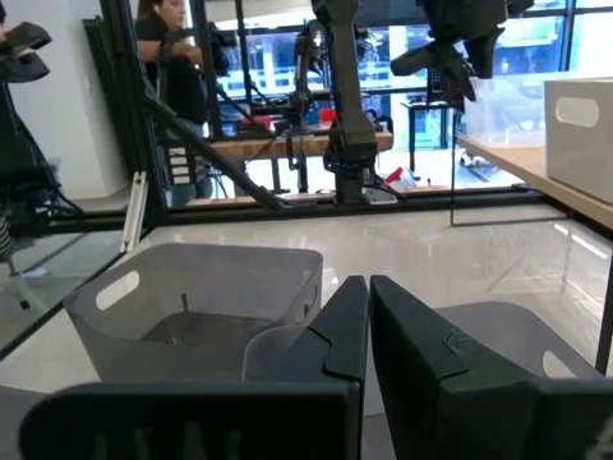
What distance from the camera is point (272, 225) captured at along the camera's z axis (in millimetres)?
733

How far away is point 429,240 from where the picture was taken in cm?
62.4

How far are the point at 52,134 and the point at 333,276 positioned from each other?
2769 mm

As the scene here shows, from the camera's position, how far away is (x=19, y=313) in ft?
1.715

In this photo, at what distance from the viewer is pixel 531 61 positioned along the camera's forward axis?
3.128 metres

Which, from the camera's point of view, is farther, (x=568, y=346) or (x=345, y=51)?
(x=345, y=51)

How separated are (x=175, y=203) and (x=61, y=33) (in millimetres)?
2425

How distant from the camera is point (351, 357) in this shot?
2.63 inches

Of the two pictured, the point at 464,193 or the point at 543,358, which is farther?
the point at 464,193

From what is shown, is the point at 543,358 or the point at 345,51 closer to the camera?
the point at 543,358

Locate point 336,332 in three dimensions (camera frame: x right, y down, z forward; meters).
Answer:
(0.005, 0.018, 0.075)

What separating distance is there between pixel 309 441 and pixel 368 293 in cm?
6.0

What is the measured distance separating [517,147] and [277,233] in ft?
1.244

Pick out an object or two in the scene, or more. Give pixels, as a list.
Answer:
- table (264,147)

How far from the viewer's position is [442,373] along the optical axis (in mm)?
62

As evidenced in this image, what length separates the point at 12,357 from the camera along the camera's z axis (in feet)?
1.435

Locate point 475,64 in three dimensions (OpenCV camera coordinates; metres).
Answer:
(0.204, -0.199, 0.494)

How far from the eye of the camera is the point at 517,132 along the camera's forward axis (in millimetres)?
490
